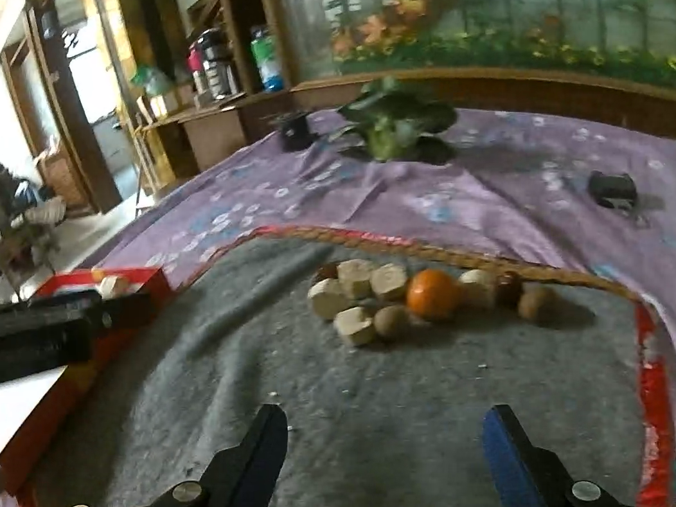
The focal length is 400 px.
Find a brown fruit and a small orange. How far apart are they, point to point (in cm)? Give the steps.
Brown fruit: pixel (509, 283), depth ≈ 25.2 cm
Small orange: pixel (434, 292), depth ≈ 25.3 cm
Difference across the image ≈ 5.1 cm
Depth difference = 25.3 - 25.2 = 0.1 cm
Straight-line distance = √(difference across the image² + depth difference²) = √(5.1² + 0.1²) = 5.1 cm
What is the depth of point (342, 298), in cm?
27.4
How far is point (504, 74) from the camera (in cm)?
107.6
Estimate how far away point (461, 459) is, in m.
0.192
